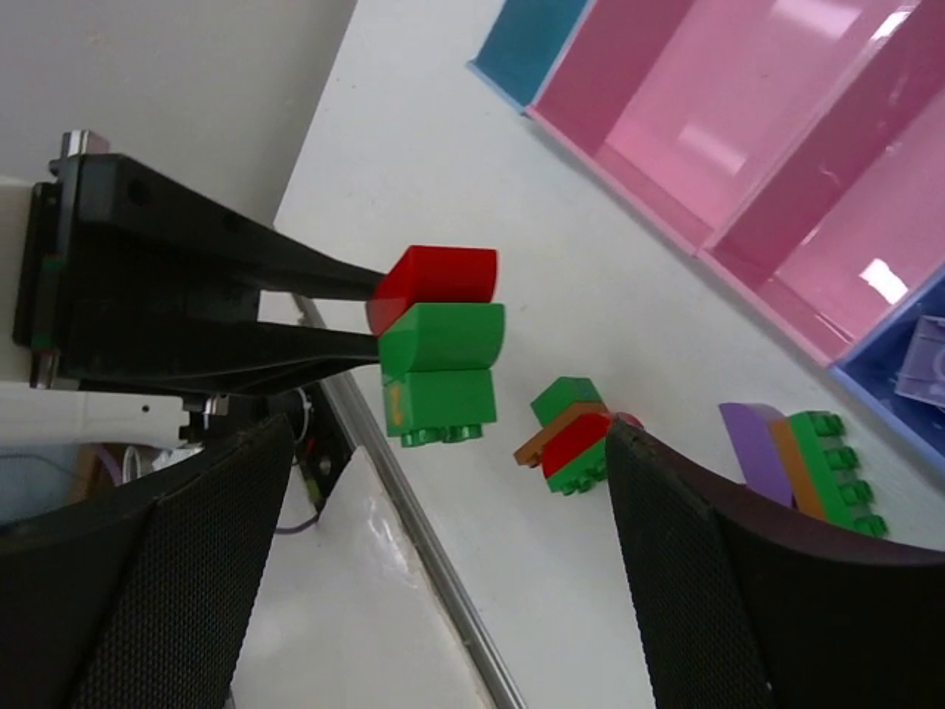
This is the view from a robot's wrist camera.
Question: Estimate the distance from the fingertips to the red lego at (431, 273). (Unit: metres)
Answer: 0.061 m

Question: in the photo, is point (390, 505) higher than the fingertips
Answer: no

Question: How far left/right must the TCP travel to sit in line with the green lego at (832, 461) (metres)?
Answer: 0.167 m right

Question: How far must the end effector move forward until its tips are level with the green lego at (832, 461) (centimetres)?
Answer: 4.8 cm

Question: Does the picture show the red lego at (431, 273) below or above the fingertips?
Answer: above

